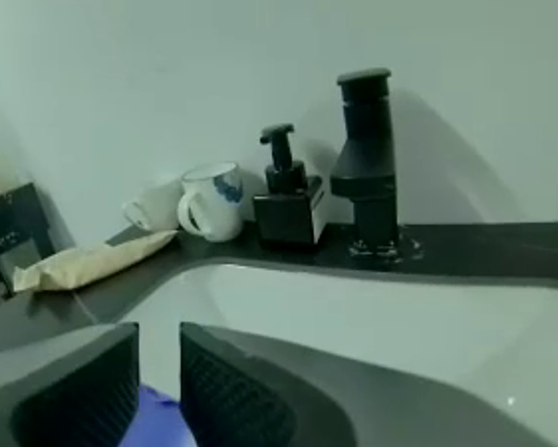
Operator: In three-dimensional space, how far apart are the tap at pixel (368, 167) and point (388, 332) in centimeters?
Robot: 17.8 centimeters
Operator: Tell me how far into the scene the tap at pixel (368, 167) sits, measured from the camera. Use centimeters.
Robot: 21.2 centimeters
Operator: Distance from point (173, 348) to point (431, 163) in centimeters?
Robot: 33.7 centimeters
Operator: What distance is point (207, 261) from the camera at in centimeters?
Robot: 37.4 centimeters
Operator: Estimate how far from the lens point (418, 104) is. Use centimeters.
Robot: 31.1 centimeters
Operator: Which of point (261, 149) and point (388, 332) is at the front, depth-wise?
Robot: Point (388, 332)
Operator: Tell me how far into the scene point (279, 159) sits, measured from the camera. Use centimeters.
Robot: 34.2 centimeters
